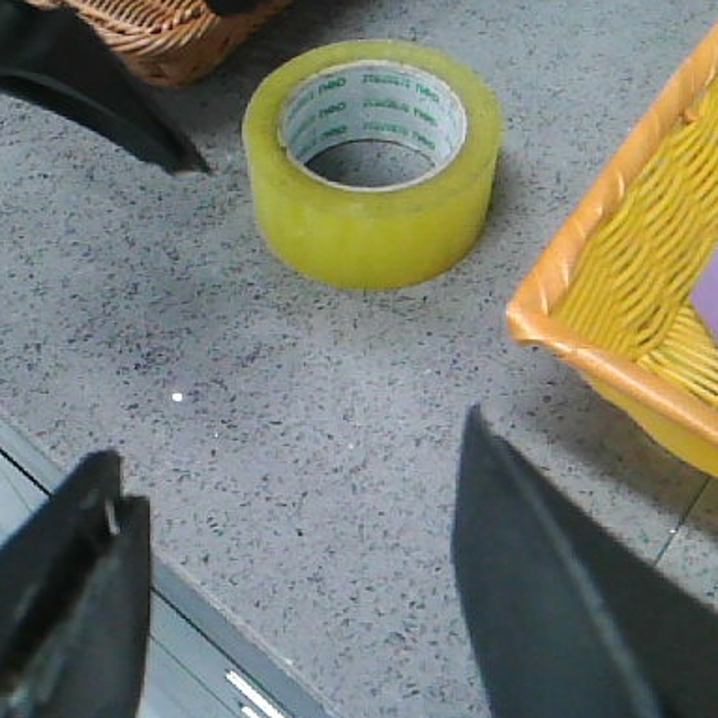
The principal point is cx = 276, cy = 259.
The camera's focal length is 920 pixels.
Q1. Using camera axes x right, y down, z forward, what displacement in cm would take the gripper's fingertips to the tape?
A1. 5.1, -11.0, 31.7

